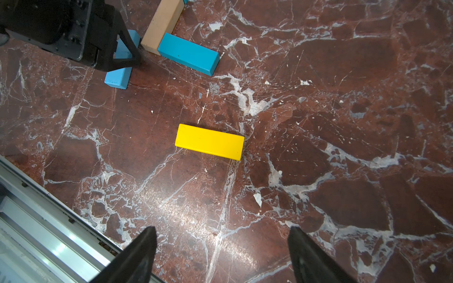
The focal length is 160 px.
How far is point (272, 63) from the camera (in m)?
0.230
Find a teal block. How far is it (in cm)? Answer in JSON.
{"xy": [187, 53], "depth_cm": 23.2}
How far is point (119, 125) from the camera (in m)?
0.249
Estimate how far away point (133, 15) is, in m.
0.271
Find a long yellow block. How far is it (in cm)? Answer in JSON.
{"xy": [210, 142], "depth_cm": 21.2}
